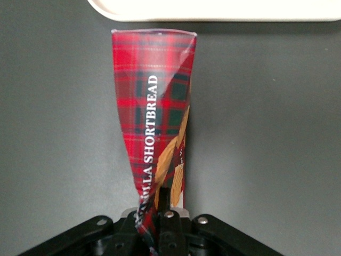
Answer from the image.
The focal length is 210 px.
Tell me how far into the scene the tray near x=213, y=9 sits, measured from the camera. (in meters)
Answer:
About 0.194 meters.
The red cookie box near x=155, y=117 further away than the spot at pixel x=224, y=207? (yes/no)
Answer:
no
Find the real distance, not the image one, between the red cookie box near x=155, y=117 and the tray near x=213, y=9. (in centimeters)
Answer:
I'd say 15.5 centimeters.
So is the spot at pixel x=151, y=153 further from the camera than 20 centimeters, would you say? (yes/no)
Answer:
no
